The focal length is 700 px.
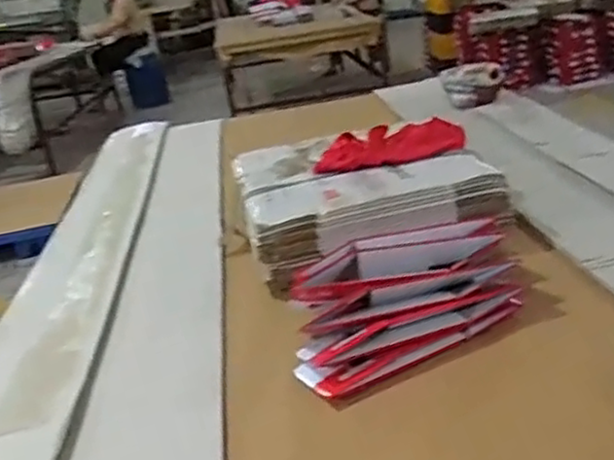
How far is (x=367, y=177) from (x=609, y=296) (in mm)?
491

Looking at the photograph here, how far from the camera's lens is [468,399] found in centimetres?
88.5

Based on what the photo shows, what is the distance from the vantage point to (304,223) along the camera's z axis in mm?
1203

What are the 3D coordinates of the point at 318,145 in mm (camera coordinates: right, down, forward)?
(29, -202, 1668)

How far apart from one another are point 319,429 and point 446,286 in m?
0.322

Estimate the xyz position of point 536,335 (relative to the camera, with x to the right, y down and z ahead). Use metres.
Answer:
(0.332, 0.153, 0.989)

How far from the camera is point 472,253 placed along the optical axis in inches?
41.51

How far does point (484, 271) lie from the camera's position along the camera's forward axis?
1074 mm

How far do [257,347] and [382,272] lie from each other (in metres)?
0.226

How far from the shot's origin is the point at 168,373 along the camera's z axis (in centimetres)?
102.5

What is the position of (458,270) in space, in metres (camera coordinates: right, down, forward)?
(0.232, 0.063, 1.052)

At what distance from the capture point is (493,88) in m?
2.223

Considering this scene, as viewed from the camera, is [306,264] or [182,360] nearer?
[182,360]

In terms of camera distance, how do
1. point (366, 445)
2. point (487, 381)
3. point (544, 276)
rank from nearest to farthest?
point (366, 445), point (487, 381), point (544, 276)

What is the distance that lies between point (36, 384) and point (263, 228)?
1.375 feet

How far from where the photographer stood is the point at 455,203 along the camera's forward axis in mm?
1232

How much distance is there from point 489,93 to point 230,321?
4.652 ft

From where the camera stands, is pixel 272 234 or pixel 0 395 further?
pixel 272 234

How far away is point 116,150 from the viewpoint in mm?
2352

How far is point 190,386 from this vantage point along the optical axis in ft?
3.241

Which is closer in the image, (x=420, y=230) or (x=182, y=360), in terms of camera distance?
(x=182, y=360)

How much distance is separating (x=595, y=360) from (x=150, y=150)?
171.8 centimetres

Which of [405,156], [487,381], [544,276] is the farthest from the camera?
[405,156]
